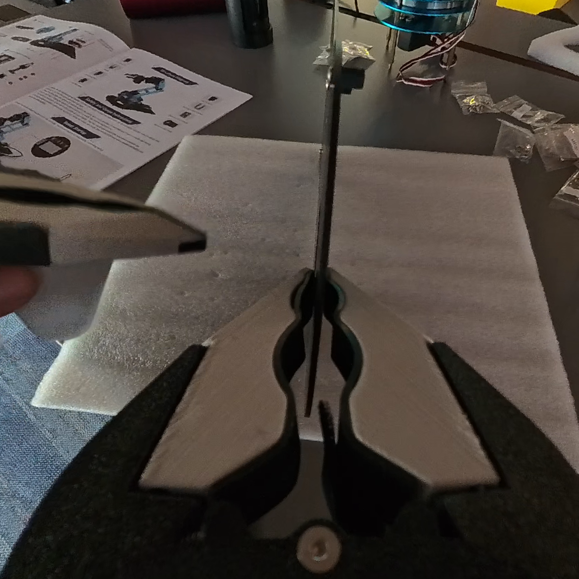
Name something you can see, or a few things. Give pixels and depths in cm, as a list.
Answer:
- dark worktop (458, 134): 37.7 cm
- open printed booklet (36, 96): 45.8 cm
- white foam sheet (432, 250): 27.9 cm

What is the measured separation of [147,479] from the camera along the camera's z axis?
65 mm

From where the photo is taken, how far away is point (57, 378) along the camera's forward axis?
23.7 cm

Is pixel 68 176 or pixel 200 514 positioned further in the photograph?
pixel 68 176

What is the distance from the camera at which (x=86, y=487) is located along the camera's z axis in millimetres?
65

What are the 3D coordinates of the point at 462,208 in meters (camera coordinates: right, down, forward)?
(0.148, -0.068, 0.307)

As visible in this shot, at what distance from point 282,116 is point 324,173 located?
0.340m

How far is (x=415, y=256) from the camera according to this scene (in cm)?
27.6

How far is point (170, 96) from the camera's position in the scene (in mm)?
453

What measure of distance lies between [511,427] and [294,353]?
5.5 cm

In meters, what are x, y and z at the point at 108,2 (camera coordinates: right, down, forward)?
(-0.278, -0.448, 0.647)

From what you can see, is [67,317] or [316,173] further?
[316,173]

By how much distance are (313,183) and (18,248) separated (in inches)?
9.58

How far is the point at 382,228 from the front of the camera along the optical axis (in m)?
0.297

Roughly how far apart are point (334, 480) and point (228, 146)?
31.4 cm

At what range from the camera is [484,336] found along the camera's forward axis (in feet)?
0.757

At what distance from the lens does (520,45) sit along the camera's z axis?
502mm
